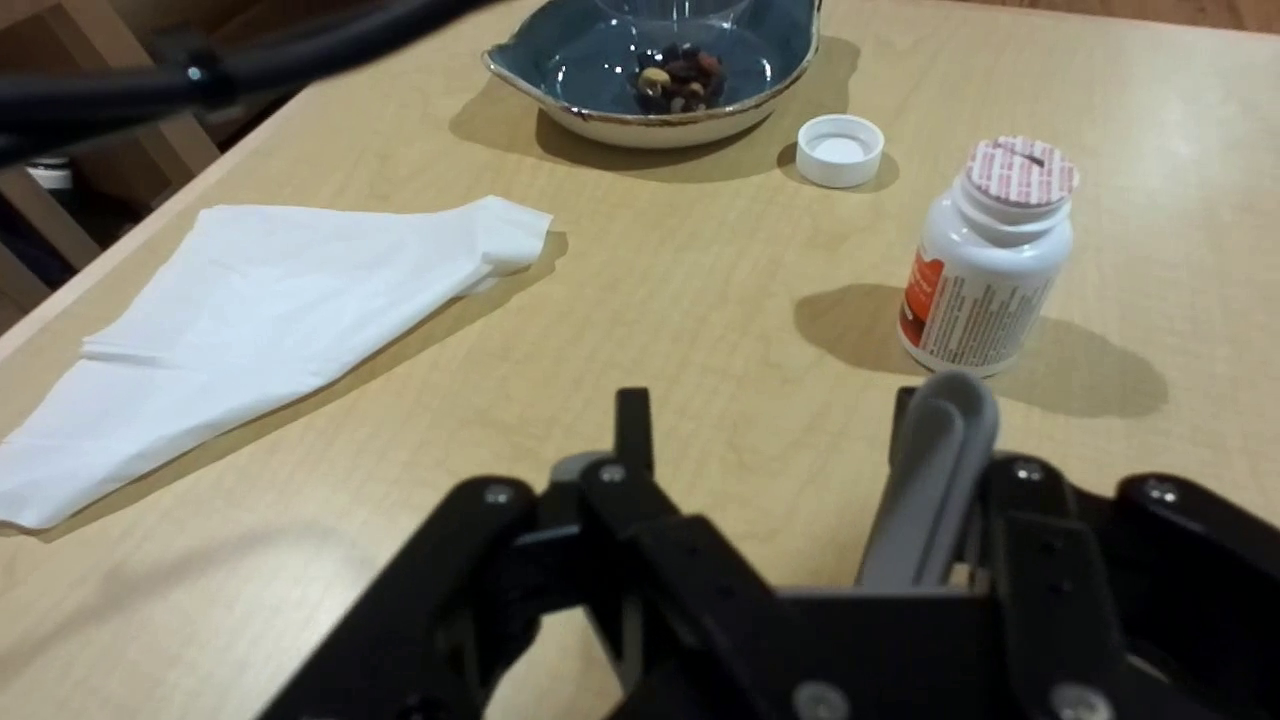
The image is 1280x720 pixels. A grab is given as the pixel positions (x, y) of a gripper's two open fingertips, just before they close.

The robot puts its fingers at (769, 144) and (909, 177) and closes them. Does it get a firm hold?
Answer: Yes

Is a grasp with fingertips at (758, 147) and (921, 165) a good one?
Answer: Yes

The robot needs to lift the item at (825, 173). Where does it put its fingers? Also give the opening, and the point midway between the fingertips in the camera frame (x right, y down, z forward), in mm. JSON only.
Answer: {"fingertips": [[777, 153], [899, 165]], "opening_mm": 66, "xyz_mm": [105, -111, 402]}

